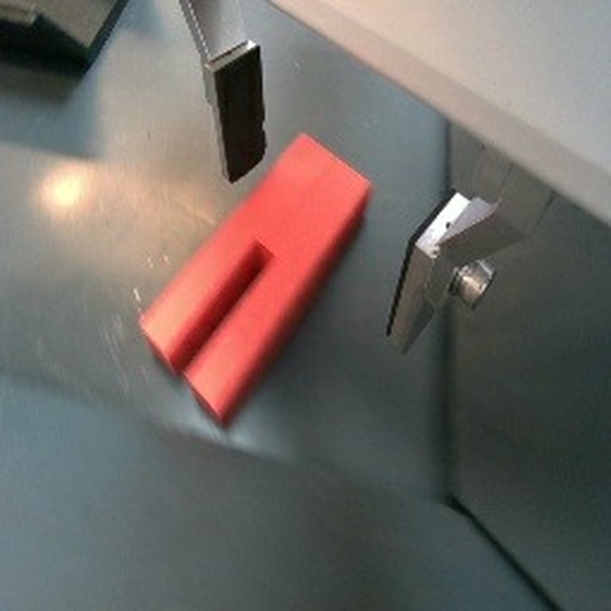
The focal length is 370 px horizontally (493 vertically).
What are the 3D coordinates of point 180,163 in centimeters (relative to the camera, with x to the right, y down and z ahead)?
(-6.0, -5.4, 18.8)

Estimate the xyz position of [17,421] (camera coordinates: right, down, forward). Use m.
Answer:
(-0.090, 0.028, 0.118)

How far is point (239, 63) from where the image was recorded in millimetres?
136

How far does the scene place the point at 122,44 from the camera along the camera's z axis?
0.223 metres

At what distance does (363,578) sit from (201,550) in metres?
0.043

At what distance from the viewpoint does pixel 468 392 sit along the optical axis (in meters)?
0.132

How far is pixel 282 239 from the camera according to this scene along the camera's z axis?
0.502 ft

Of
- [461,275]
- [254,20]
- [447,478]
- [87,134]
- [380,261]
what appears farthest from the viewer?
[254,20]

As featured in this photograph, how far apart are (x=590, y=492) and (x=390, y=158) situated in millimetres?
136

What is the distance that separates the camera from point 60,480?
10.4 cm

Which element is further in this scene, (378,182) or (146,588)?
(378,182)

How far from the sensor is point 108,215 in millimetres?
174

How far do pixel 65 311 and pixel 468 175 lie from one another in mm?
184

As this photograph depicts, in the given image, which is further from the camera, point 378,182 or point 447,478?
point 378,182

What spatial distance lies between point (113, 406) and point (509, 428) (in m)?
0.140

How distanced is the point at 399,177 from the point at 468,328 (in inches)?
2.91

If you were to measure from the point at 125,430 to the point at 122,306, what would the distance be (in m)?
0.049

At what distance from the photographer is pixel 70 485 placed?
103 millimetres

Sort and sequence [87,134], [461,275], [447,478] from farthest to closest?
[87,134] → [447,478] → [461,275]

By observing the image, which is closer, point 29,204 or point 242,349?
point 242,349

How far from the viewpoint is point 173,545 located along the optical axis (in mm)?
95

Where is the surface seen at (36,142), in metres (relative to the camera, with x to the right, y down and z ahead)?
(-0.135, -0.064, 0.191)

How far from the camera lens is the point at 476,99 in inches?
2.59
